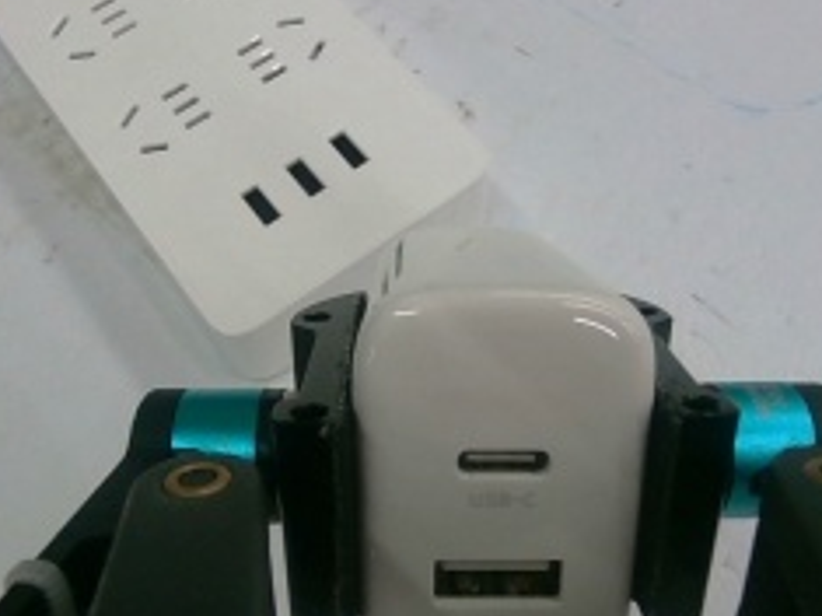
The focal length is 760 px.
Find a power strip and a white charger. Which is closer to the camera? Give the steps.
Power strip: at (274, 148), depth ≈ 20.4 cm
White charger: at (501, 376), depth ≈ 8.3 cm
Compare the depths: 8.3 < 20.4
Closer: white charger
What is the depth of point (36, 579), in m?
0.071
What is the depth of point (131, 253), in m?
0.228
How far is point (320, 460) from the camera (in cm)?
8.3
